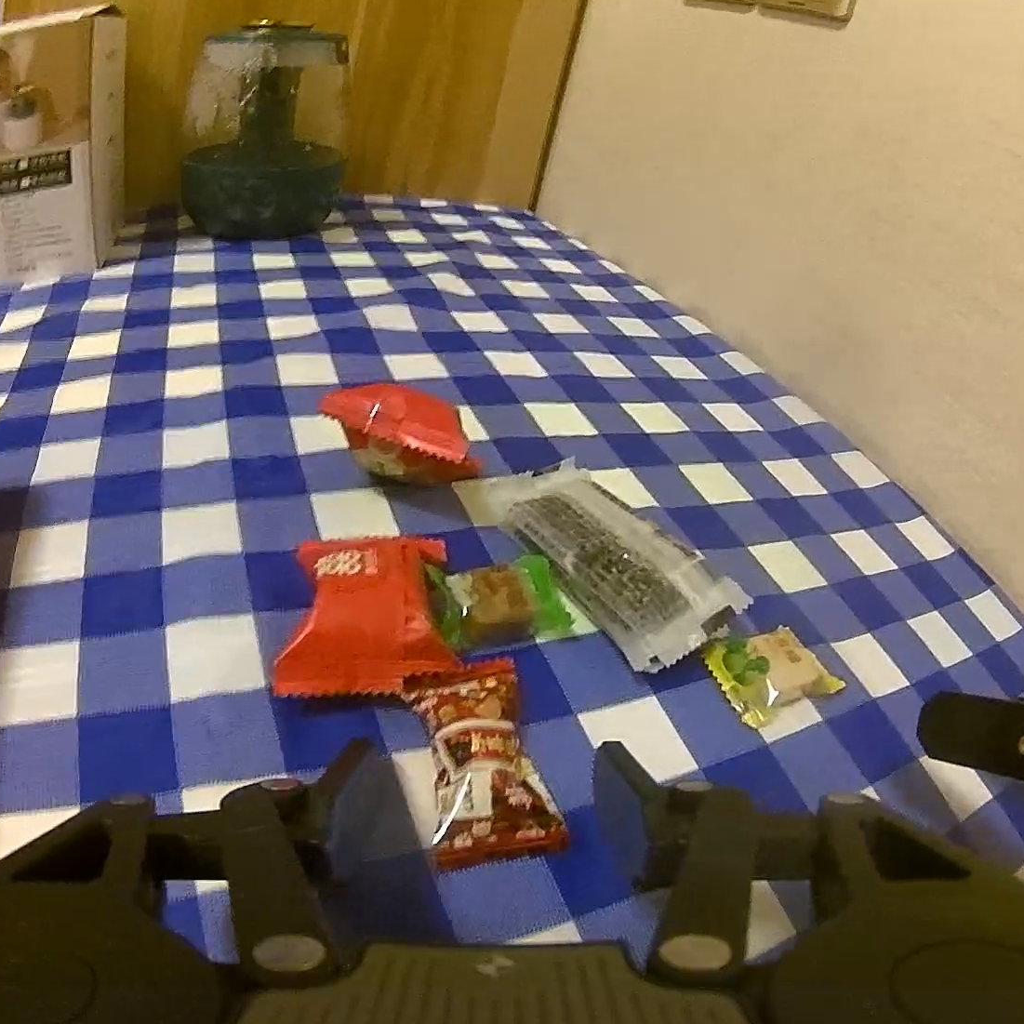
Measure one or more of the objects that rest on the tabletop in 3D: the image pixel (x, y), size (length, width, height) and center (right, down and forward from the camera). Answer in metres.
1. red snack packet: [368, 628], [0.055, 0.046, 0.025], [-0.040, 0.028, 0.189] m

